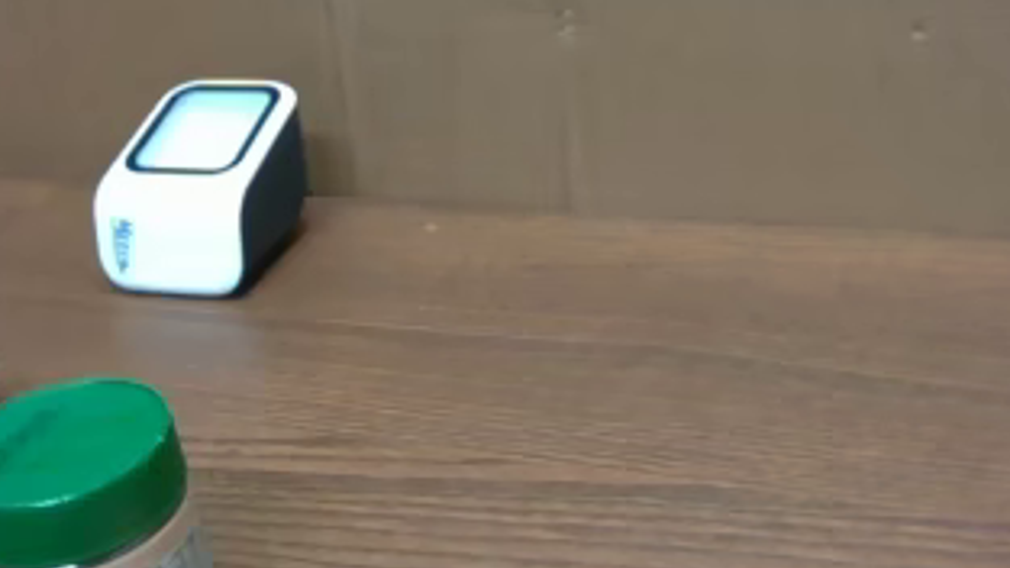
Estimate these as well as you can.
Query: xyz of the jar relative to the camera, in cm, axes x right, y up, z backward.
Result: (-12.1, -6.5, -28.7)
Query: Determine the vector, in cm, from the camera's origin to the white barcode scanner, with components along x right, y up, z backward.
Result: (-16.4, 4.9, -55.8)
